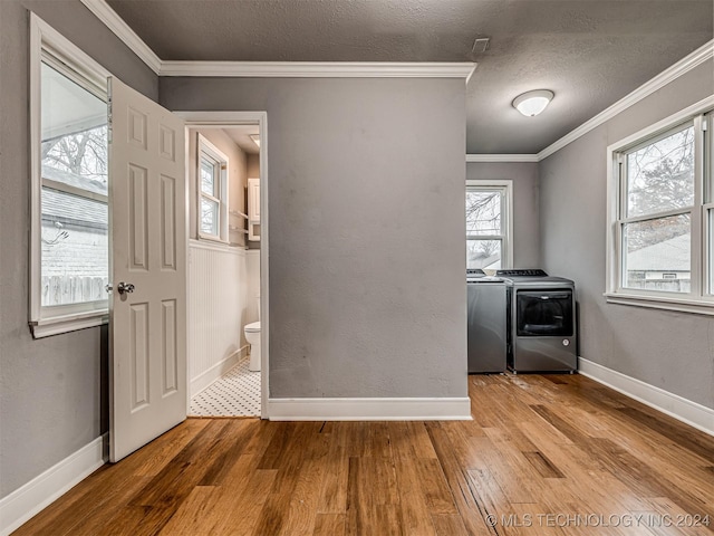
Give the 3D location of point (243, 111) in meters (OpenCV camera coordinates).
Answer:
(-0.81, -1.13, 2.55)

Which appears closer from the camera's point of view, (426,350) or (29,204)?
(29,204)

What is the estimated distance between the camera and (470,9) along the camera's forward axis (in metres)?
1.96

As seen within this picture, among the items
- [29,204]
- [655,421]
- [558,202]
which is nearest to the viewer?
[29,204]

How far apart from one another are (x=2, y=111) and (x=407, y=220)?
215 centimetres

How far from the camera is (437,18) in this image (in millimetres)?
2029

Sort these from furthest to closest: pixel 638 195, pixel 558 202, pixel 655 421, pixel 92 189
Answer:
1. pixel 558 202
2. pixel 638 195
3. pixel 655 421
4. pixel 92 189

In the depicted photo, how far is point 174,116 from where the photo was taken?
2422 mm

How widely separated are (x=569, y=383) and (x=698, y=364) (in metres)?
1.10

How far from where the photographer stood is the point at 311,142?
2.55 m

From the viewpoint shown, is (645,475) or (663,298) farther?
(663,298)

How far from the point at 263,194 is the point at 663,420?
3231 mm

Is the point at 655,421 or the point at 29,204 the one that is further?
the point at 655,421

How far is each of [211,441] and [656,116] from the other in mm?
3957

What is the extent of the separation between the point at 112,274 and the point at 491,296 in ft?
10.7

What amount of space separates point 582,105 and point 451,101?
1.43 metres

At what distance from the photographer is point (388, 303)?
8.42 ft

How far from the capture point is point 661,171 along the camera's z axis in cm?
282

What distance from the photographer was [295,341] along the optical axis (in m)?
2.55

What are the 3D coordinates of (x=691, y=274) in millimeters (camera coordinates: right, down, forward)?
(2348, 43, 2498)

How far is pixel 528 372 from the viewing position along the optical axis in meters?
3.70

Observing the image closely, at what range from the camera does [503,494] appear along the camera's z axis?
1.69 meters

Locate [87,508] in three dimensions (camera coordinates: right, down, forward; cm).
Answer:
(-121, 108, 160)
